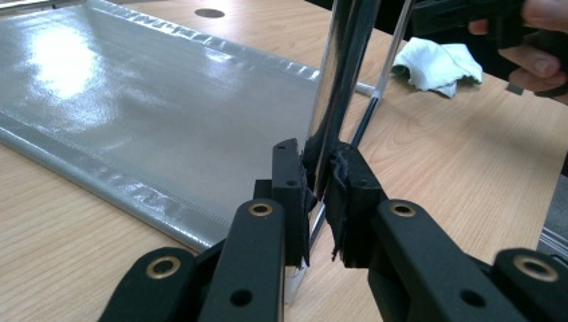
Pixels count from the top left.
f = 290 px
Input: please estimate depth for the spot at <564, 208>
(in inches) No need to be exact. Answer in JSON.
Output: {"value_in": 48}
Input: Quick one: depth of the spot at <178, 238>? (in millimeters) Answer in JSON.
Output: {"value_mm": 172}
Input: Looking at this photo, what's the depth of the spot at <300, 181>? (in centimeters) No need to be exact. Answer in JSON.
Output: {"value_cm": 8}
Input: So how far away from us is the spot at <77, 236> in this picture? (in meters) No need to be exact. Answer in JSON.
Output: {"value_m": 0.16}
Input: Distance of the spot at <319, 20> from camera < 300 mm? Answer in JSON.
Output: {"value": false}
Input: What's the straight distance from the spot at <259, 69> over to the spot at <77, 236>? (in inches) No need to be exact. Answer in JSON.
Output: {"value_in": 10}
